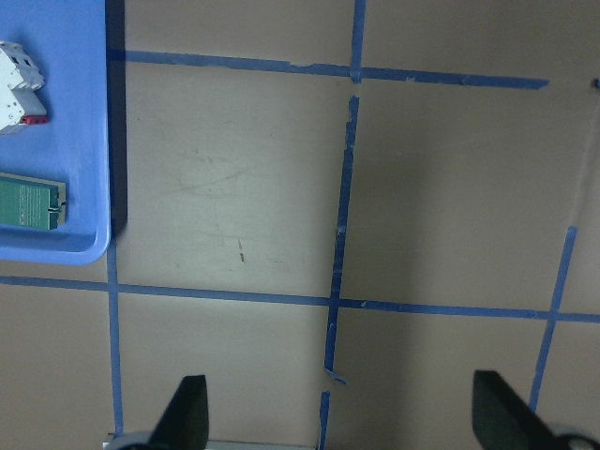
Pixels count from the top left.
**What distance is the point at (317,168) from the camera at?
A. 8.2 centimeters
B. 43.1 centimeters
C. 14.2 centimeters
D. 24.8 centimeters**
B

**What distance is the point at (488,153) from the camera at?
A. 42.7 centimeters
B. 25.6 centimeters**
A

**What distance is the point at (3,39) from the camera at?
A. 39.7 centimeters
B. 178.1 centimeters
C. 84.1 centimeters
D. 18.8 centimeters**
A

